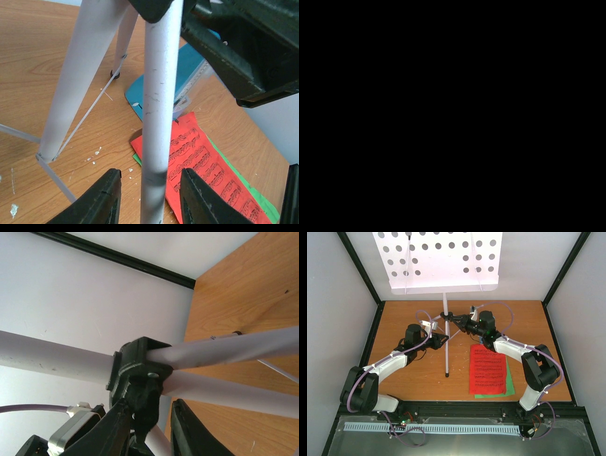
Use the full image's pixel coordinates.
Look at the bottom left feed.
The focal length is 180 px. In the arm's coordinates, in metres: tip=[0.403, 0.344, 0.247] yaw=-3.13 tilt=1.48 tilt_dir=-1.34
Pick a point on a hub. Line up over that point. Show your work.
Hub: pixel (140, 367)
Where the gripper would land: (152, 405)
Error right in the image ≈ 0.014 m (as if seen from straight overhead; perspective puts the point's pixel left of the landing spot)
Error up in the image ≈ 0.011 m
Image right, in the arm's axes = (cos(yaw), sin(yaw)) = (cos(-3.13), sin(-3.13)) = (-1.000, -0.012)
Image up, in the arm's axes = (-sin(yaw), cos(yaw)) = (0.012, -1.000)
Move = error right × image right + error up × image up = 0.014 × (-1.000, -0.012) + 0.011 × (0.012, -1.000) = (-0.014, -0.011) m
Target = tip + move = (0.403, 0.344) + (-0.014, -0.011) = (0.389, 0.333) m
Length of the move = √((-0.014)² + (-0.011)²) = 0.018 m
Lined up before the move (within 0.02 m)? 0.018 < 0.02, so yes
